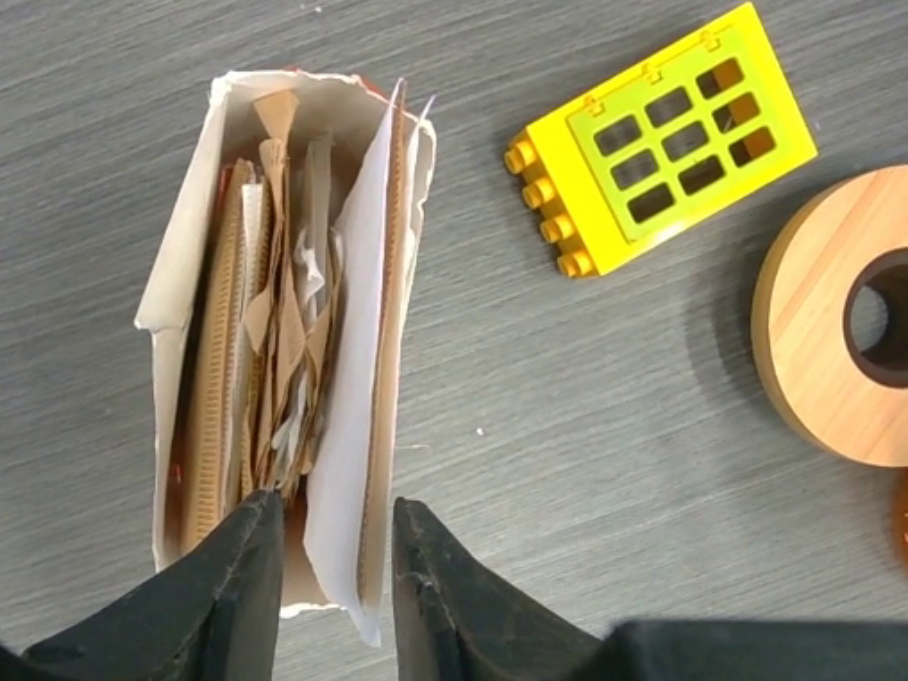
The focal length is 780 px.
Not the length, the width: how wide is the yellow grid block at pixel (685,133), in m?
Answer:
0.063 m
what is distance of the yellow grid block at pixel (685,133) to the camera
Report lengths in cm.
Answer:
29.6 cm
